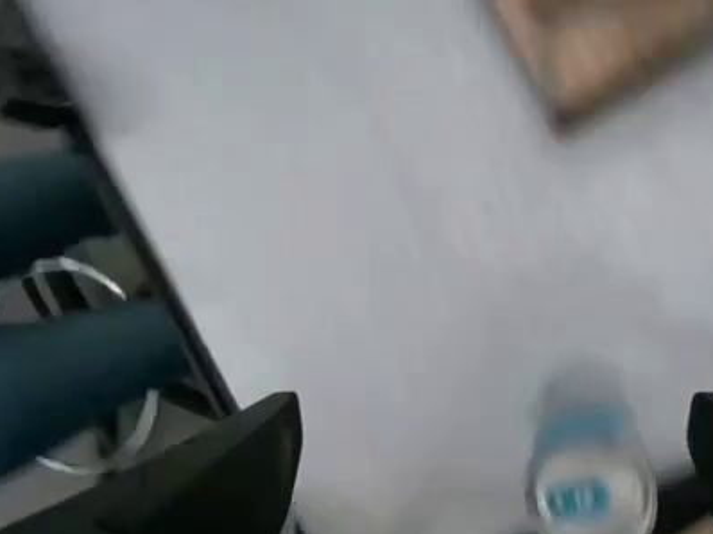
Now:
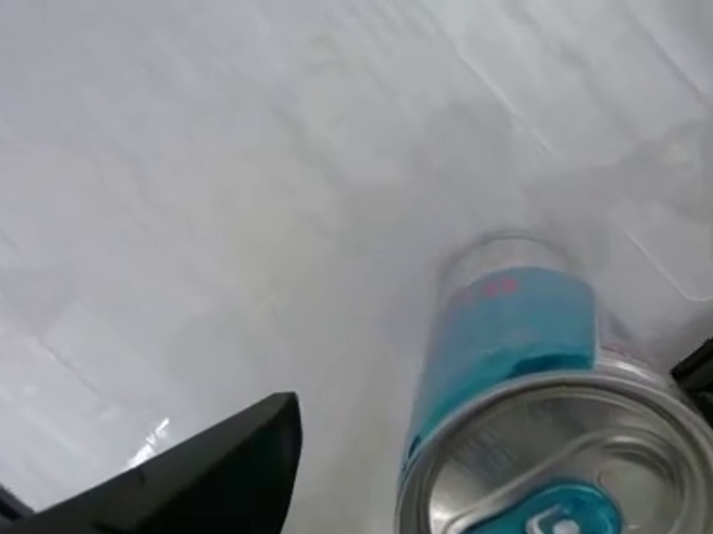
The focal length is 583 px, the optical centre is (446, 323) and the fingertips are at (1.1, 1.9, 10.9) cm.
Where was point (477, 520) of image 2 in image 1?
[557, 485]
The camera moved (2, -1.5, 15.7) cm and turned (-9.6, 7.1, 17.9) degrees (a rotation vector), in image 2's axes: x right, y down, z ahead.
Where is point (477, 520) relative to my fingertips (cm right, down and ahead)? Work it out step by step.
In image 1: (557, 485)
Lens distortion: small
With the camera's turn undone = (557, 485) rotated by (9.6, -7.1, -17.9) degrees = (510, 354)
Disparity in y = 354 - 520 = -166 px
Pixels from centre = 354 - 323 = 31 px
Depth = (focal length * move down - pixels from centre * move ahead) / disparity = (583 * (-1.5) - 31 * 15.7) / (-166) = (-874.5 - 486.7) / (-166) = -1361.2 / (-166) = 8.2 cm
Right of the camera = (x - centre x) * depth / focal length = (477 - 446) * 8.2 / 583 = 0.4 cm
Down from the camera = (y - centre y) * depth / focal length = (520 - 323) * 8.2 / 583 = 2.8 cm
Offset = (right, down, depth) - fingertips = (0.4, 2.8, 8.2) - (1.1, 1.9, 10.9) = (-0.7, 0.9, -2.7) cm
Between the fingers? maybe
